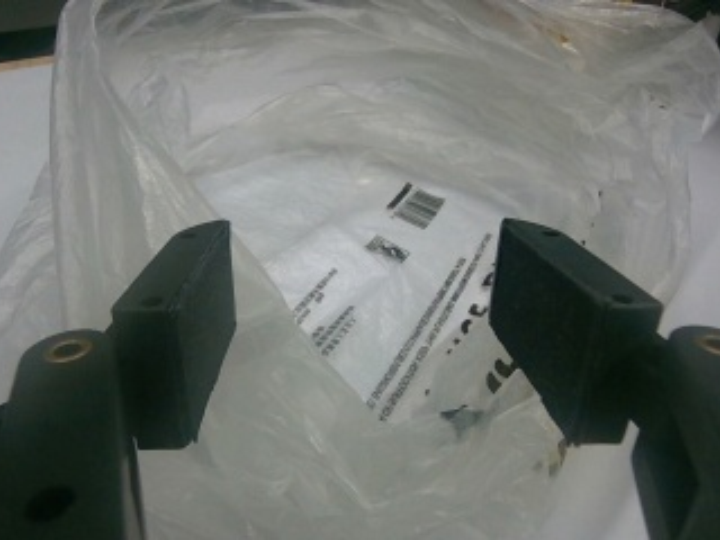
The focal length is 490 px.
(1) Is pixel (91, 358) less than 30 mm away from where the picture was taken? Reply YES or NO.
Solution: NO
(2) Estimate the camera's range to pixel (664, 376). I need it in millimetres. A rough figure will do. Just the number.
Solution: 73
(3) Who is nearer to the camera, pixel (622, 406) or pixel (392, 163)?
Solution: pixel (622, 406)
